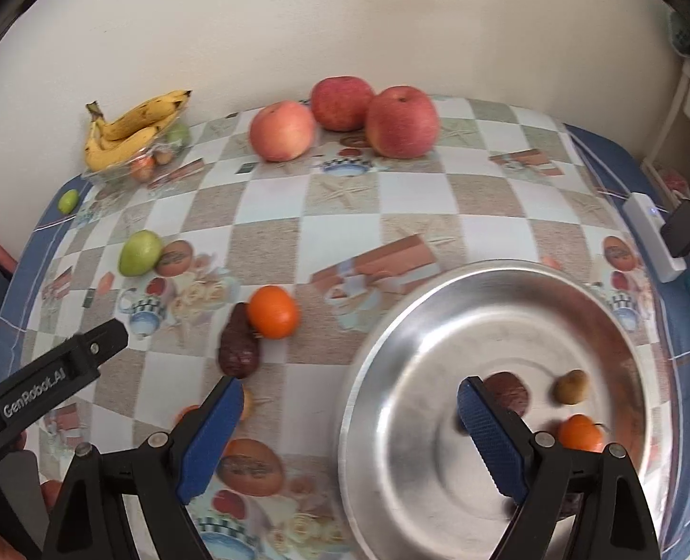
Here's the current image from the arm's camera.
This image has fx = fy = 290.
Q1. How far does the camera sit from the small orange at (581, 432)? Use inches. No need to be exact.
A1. 5 in.

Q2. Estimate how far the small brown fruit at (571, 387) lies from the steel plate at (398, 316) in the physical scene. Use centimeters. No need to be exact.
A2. 14 cm.

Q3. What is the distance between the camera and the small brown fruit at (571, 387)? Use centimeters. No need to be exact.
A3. 15 cm.

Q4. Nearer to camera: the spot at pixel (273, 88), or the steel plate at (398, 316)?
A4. The steel plate at (398, 316).

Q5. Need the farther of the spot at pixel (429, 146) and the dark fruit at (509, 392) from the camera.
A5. The spot at pixel (429, 146).

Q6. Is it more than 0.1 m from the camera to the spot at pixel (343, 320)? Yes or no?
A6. Yes.

